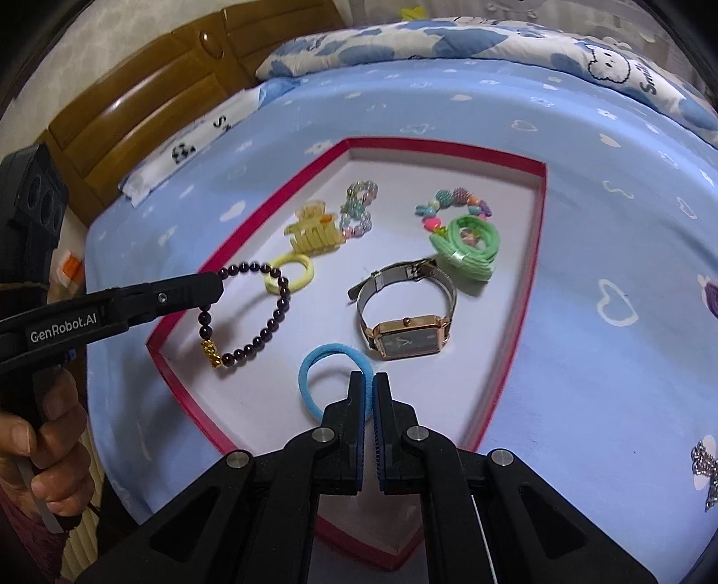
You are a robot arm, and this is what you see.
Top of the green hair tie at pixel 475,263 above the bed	2 centimetres
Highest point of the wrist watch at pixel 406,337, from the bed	2 centimetres
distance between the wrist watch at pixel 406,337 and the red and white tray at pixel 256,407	9 centimetres
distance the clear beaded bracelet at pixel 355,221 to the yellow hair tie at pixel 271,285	8 centimetres
